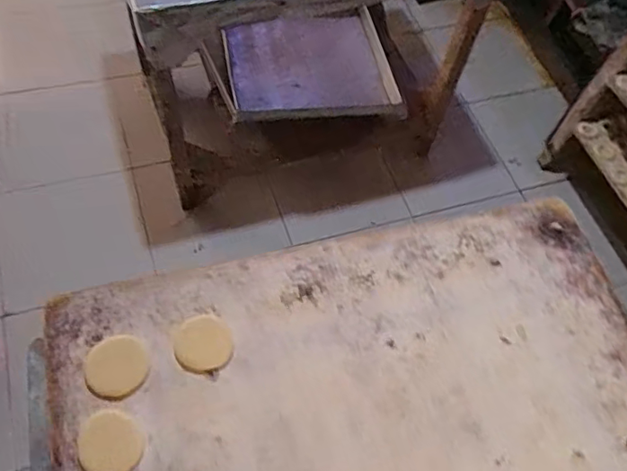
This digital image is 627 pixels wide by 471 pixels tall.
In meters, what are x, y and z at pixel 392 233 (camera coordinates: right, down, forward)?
(0.092, -0.003, 0.646)

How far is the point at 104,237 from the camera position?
5.892 feet

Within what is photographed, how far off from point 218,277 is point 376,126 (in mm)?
1294

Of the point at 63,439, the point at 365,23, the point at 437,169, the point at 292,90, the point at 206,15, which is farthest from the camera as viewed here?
the point at 437,169

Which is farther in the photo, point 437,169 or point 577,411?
point 437,169

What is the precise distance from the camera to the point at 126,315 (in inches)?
22.18

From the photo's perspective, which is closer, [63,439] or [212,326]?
[63,439]

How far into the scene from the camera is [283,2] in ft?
3.891

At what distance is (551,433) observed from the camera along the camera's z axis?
21.40 inches

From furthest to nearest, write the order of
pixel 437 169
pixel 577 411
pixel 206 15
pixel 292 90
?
pixel 437 169, pixel 292 90, pixel 206 15, pixel 577 411

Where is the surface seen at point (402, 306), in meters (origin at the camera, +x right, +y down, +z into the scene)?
(0.095, 0.075, 0.595)

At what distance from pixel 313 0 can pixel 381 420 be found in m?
0.958

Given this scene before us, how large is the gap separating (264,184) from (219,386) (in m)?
1.311

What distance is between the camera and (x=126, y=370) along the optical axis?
534 millimetres

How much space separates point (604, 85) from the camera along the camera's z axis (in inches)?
63.08

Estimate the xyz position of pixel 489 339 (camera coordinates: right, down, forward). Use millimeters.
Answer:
(182, 108, 580)

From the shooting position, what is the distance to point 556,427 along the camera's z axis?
0.547 metres

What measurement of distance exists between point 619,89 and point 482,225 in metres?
1.174

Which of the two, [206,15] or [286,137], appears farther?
[286,137]

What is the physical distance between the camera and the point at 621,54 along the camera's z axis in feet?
5.001

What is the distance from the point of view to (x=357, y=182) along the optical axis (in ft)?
6.411

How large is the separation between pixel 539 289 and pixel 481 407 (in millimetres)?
155

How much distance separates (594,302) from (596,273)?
0.128ft
